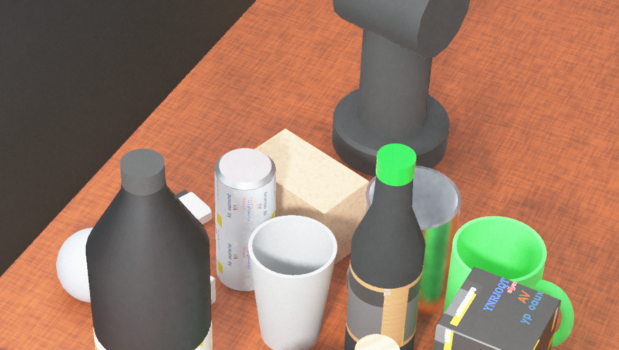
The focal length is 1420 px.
Give me the depth of the spot at (312, 310). Measure in cm. Answer in JSON.
Answer: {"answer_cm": 120}
distance from camera to the can at pixel (241, 211)? Measure in cm. Answer in JSON.
Answer: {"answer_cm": 122}
Straight-line distance, the plug at pixel (195, 205) to the can at pixel (241, 211)? Measure in cm. Answer in JSON.
Answer: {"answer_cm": 14}
I need the actual distance from the cup at pixel (287, 295) to the bottle at pixel (387, 257), not the on-screen one. Measure in cm. Answer in JSON.
Answer: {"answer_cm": 10}
What distance is the cup at pixel (287, 295) from the camera at? Measure in cm. Answer in JSON.
Answer: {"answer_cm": 118}
